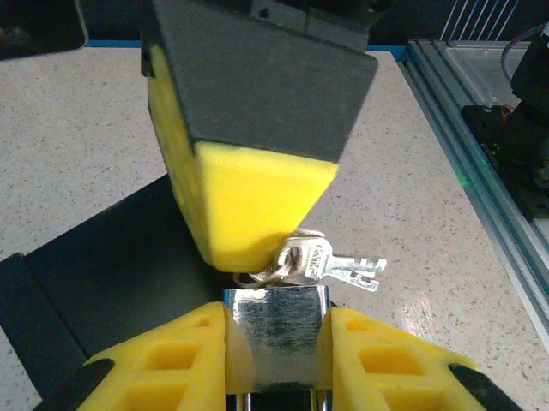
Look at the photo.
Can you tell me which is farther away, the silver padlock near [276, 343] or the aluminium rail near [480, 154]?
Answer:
The aluminium rail is deeper.
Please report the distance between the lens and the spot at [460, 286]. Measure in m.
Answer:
Somewhere near 0.315 m.
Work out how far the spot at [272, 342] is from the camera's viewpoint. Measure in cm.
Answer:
Roughly 8.3 cm from the viewpoint.
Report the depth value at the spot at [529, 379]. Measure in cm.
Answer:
26.6 cm, roughly.
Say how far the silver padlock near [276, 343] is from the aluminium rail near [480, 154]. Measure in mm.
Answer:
roughly 454 mm
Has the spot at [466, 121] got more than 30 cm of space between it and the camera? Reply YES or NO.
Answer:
YES
